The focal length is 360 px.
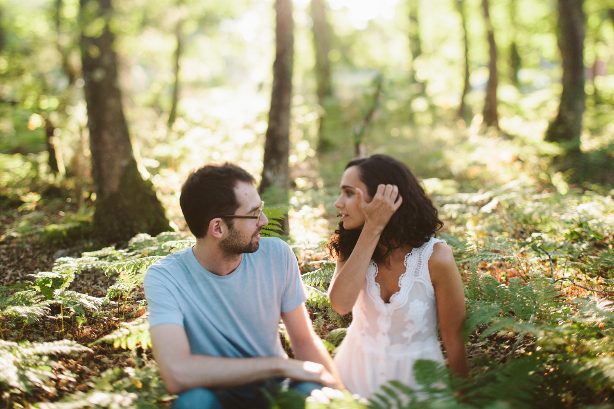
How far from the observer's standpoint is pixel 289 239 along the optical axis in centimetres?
445

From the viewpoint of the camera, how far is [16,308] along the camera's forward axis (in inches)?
121

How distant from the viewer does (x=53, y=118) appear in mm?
8555

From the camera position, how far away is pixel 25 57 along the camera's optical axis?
10719 millimetres

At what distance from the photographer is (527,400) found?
6.88 ft

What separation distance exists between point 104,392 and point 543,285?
3289mm

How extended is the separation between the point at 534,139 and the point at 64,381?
1130 centimetres

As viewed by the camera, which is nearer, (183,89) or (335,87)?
(335,87)

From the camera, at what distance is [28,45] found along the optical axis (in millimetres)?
11195

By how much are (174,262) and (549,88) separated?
23050mm

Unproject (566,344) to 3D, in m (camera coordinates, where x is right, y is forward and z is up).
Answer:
(1.68, 2.34, -0.91)

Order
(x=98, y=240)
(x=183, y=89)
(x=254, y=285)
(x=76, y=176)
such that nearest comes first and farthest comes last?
(x=254, y=285), (x=98, y=240), (x=76, y=176), (x=183, y=89)

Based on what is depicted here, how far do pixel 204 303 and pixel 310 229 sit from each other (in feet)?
11.3

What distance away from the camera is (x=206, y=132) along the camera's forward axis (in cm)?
1098

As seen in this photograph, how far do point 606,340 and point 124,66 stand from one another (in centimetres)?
1375

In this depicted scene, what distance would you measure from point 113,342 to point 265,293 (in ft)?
5.90

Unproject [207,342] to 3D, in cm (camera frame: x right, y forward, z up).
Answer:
(-61, 221, -85)

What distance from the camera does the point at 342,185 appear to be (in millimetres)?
2611

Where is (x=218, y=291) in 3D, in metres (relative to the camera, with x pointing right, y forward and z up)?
(-0.57, 2.32, -0.56)

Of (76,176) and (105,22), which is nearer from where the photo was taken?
(105,22)

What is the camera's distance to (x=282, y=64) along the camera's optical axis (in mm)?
6121

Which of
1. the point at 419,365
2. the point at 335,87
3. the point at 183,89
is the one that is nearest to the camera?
the point at 419,365

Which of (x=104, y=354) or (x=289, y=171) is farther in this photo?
(x=289, y=171)
